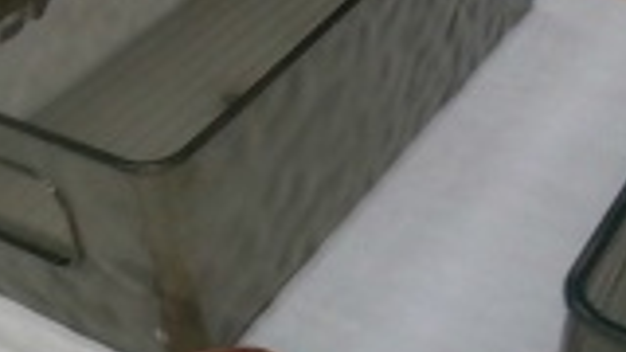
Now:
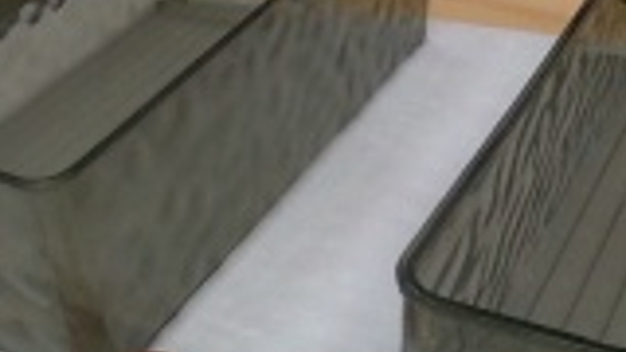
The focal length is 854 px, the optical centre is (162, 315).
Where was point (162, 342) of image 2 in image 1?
[256, 333]
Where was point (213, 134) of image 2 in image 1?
[321, 111]
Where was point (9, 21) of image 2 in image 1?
out of view
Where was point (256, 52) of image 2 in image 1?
[371, 21]
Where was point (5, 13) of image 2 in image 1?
out of view
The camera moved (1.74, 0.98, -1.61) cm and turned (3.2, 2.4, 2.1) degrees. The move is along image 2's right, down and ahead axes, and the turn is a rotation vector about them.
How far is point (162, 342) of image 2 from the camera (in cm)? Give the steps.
In image 1: (256, 333)
Lens distortion: small
With the camera's turn undone = (256, 333) rotated by (-3.2, -2.4, -2.1) degrees = (222, 378)
Disparity in x = 222 - 162 = 60 px
Pixels from centre = 222 - 162 = 60 px
Depth = (focal length * move right - pixels from centre * move ahead) / disparity = (854 * 1.74 - 60 * (-1.61)) / 60 = (1485.96 - (-96.6)) / 60 = 1582.56 / 60 = 26.4 cm
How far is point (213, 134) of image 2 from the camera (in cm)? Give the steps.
In image 1: (321, 111)
Lens distortion: small
With the camera's turn undone = (321, 111) rotated by (-3.2, -2.4, -2.1) degrees = (276, 157)
Disparity in x = 276 - 213 = 63 px
Pixels from centre = 276 - 162 = 114 px
Depth = (focal length * move right - pixels from centre * move ahead) / disparity = (854 * 1.74 - 114 * (-1.61)) / 63 = (1485.96 - (-183.54)) / 63 = 1669.5 / 63 = 26.5 cm
